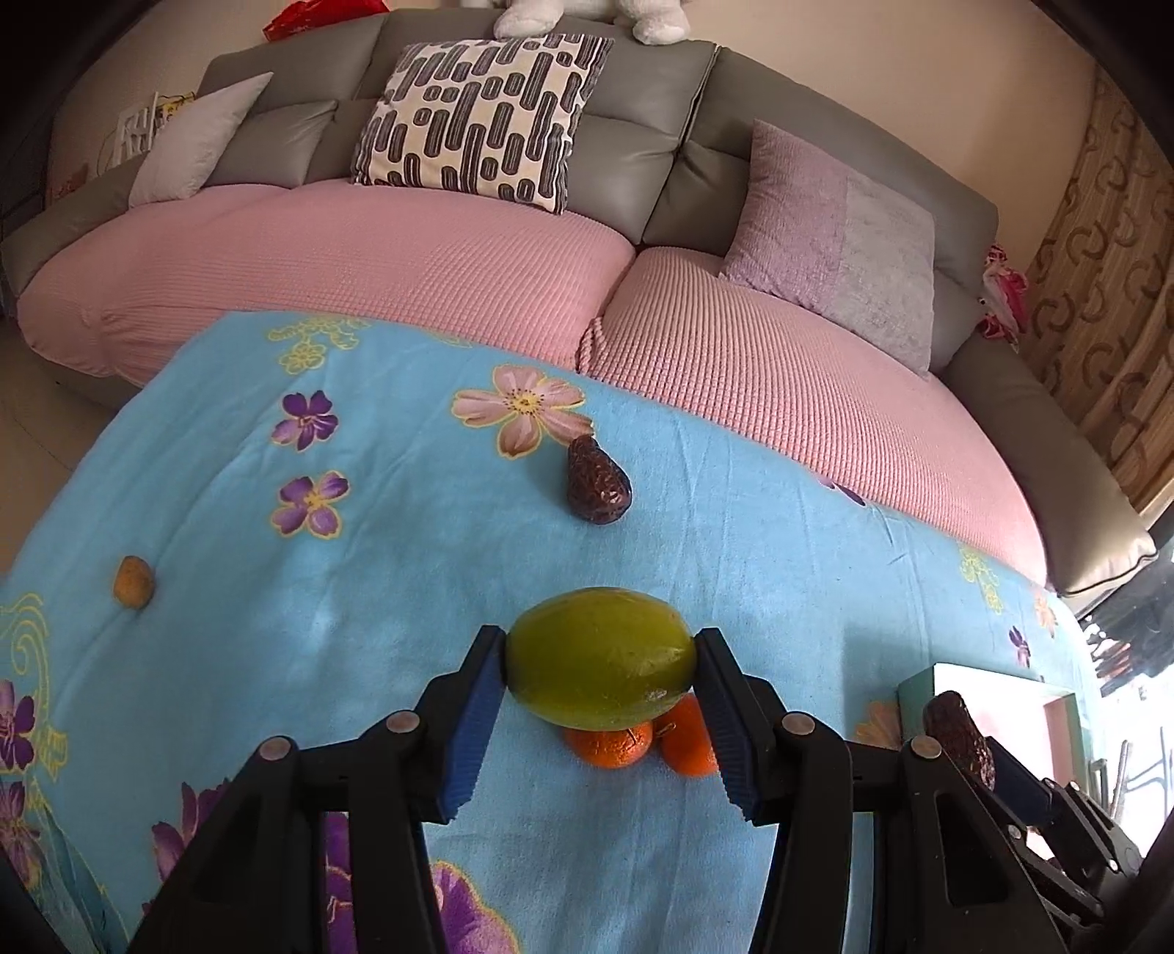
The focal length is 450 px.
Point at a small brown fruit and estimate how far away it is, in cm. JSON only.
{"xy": [596, 485], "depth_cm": 22.4}
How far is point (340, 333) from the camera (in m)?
0.271
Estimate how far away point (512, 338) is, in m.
0.371
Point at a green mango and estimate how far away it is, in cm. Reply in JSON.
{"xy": [601, 657], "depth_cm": 10.0}
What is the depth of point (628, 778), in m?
0.164
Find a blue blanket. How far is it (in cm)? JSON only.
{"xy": [336, 494], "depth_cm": 20.2}
